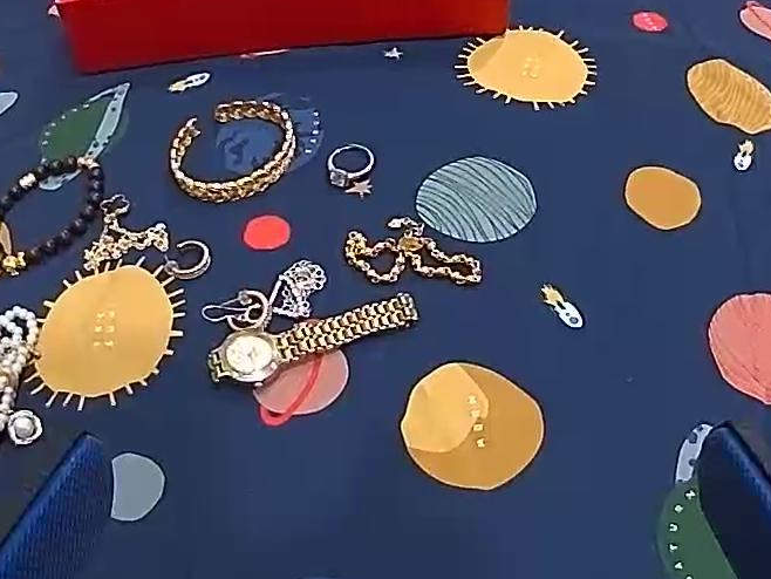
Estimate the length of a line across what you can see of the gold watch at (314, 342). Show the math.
Real span ≈ 7.7 cm
Endpoints: (208, 366), (417, 320)
Span in the image = √((417 - 208)² + (366 - 320)²) = 214 px
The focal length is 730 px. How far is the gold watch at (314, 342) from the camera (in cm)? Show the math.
Depth = focal length × real span / span in the image = 730 × 7.7 / 214 = 26.3 cm
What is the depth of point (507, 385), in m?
0.246
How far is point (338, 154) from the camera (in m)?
0.324
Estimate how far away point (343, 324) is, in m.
0.263
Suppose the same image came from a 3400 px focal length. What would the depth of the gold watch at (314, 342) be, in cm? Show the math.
Depth = focal length × real span / span in the image = 3400 × 7.7 / 214 = 122.3 cm
